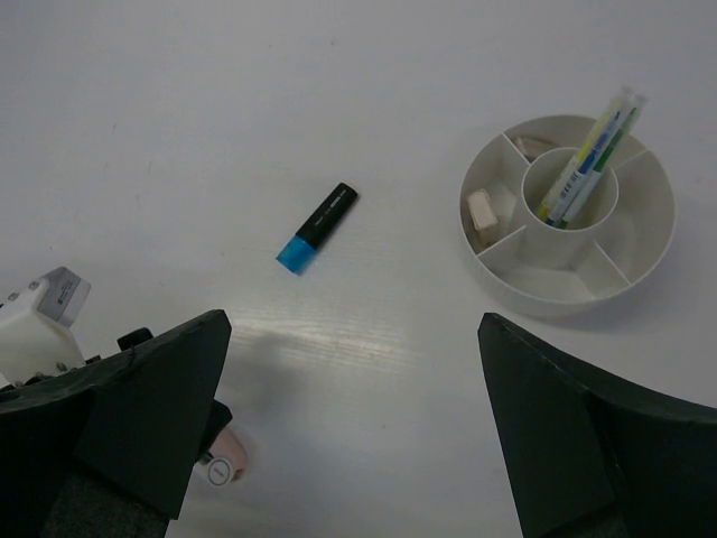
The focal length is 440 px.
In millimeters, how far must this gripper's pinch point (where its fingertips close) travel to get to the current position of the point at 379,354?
268

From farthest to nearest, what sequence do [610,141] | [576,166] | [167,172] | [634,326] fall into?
[167,172] > [634,326] > [576,166] > [610,141]

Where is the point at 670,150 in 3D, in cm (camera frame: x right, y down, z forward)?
(27.9, -10.6, 40.1)

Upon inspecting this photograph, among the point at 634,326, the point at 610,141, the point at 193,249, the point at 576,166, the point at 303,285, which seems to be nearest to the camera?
the point at 610,141

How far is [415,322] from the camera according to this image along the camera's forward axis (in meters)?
0.409

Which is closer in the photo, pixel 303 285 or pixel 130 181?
pixel 303 285

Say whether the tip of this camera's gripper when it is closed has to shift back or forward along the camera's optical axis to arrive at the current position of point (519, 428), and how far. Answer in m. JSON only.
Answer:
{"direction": "back", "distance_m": 0.039}

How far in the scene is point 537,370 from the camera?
0.321 ft

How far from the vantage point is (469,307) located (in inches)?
15.84

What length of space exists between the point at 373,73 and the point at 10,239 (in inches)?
19.31

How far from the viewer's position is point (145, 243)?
1.633ft

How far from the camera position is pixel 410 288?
419 millimetres

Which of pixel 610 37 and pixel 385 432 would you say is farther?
pixel 610 37

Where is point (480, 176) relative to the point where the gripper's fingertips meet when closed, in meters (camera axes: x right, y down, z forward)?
(0.094, -0.089, 0.198)

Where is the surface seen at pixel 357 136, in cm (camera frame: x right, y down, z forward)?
(-1.1, -14.0, 47.6)

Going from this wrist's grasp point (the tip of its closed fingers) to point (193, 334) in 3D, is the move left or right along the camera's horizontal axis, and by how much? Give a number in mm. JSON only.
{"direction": "left", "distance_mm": 43}

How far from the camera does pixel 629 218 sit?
34.8cm

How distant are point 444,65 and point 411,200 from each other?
161mm

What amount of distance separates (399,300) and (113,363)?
0.333m

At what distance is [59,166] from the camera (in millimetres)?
557

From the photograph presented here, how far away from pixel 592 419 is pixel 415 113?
1.436 feet

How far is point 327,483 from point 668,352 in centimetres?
31.0

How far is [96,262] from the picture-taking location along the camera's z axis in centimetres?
50.5

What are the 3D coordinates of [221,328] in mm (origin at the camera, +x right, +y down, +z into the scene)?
(-49, 21, 145)

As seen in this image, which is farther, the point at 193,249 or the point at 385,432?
the point at 193,249

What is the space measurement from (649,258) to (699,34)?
0.929 feet

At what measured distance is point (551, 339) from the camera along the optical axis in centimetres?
38.0
